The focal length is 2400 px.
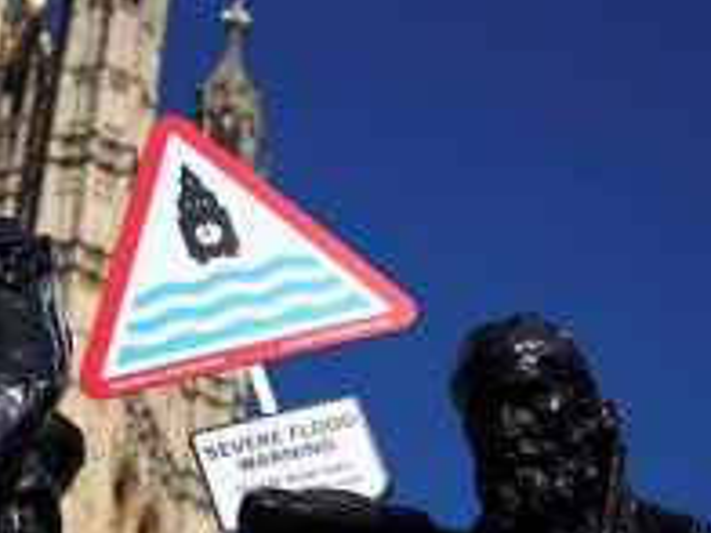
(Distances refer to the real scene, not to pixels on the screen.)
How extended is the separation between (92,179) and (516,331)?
38596 millimetres

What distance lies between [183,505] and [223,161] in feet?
135

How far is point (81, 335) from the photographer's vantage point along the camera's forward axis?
40.3m

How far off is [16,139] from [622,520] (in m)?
41.5

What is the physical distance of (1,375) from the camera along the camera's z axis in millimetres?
3621

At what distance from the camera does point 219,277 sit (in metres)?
4.98

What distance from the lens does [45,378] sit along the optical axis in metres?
3.67

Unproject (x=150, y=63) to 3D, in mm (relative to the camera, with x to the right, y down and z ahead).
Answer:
(-3705, -3676, 43405)

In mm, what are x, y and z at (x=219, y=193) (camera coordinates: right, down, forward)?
(-287, -154, 5075)

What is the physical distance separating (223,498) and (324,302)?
26.3 inches

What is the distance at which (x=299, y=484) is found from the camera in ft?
14.2

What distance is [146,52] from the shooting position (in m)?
43.3

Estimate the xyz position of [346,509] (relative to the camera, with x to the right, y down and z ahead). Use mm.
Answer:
(-15, 410, 4047)

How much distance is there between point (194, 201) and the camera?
5089mm

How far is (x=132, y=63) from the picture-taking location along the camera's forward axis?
141 ft

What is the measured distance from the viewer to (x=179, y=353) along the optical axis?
4.89 meters

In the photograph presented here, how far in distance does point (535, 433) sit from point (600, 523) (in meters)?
0.18
